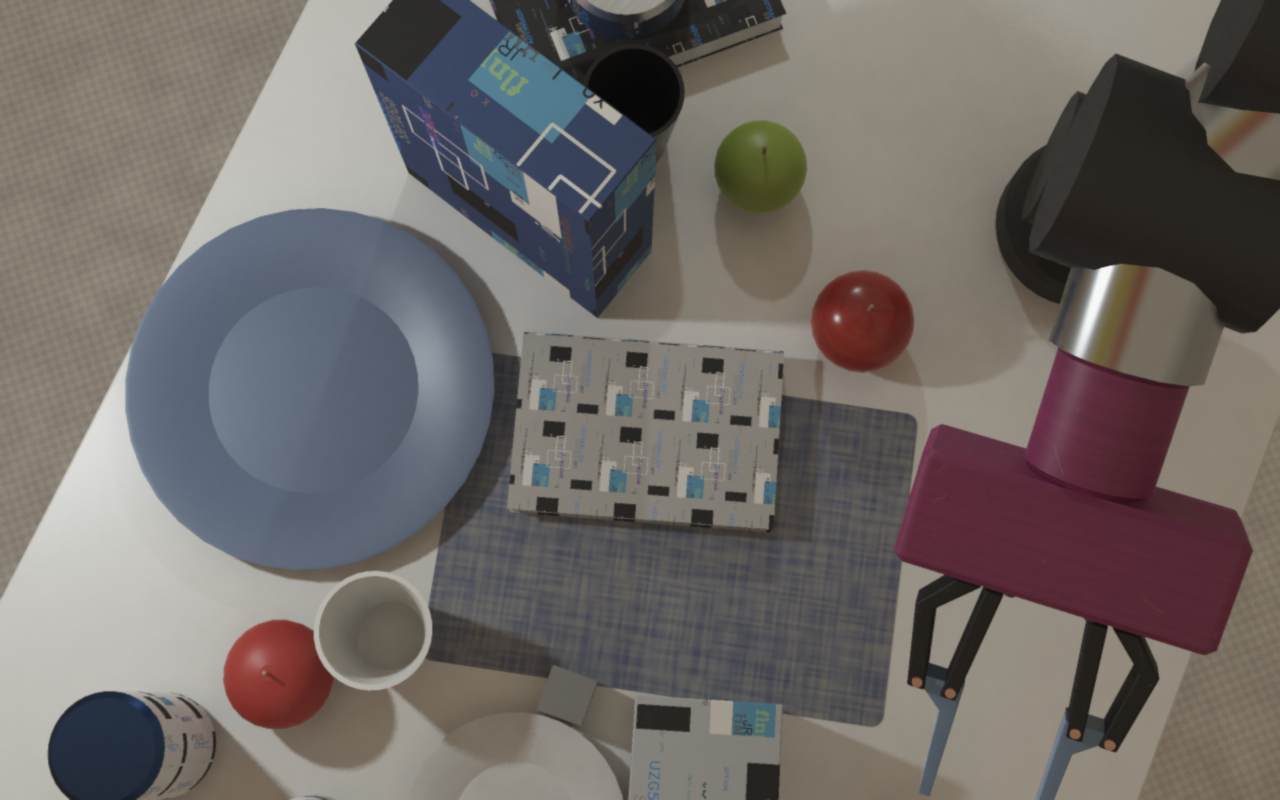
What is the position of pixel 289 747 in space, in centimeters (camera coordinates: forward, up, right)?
(101.2, -22.2, -22.4)

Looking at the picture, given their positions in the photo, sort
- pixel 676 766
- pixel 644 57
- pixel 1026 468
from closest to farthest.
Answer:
pixel 1026 468 < pixel 676 766 < pixel 644 57

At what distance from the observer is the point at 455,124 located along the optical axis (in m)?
0.872

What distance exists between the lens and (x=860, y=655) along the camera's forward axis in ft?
3.363

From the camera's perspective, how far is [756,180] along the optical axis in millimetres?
1031

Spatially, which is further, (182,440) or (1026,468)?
(182,440)

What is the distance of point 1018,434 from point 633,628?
0.286 meters

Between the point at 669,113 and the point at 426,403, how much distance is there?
0.821 feet

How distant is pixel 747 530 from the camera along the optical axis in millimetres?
1039

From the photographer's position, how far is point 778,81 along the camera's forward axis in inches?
43.29

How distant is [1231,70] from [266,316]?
26.58 inches

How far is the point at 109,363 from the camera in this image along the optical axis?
2.023m

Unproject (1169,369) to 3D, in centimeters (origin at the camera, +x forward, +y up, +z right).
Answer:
(62.5, 1.2, 20.8)

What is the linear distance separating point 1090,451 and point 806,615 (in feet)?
1.355

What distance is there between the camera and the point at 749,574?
3.394 feet

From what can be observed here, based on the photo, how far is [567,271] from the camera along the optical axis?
100.2cm

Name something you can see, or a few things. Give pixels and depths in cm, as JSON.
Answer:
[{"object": "cup", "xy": [640, 88], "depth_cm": 106.0}, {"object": "block", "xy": [567, 695], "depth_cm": 99.0}]

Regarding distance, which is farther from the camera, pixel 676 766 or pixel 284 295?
pixel 284 295
